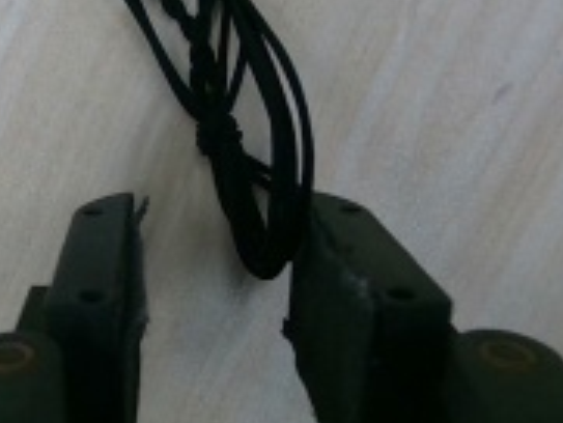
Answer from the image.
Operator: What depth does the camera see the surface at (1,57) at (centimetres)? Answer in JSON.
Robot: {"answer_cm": 11}
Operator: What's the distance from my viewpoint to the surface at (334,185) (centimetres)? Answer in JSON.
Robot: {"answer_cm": 13}
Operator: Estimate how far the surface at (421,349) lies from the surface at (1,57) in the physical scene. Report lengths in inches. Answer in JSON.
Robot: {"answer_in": 3}
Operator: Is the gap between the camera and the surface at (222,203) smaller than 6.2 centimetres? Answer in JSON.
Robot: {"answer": false}
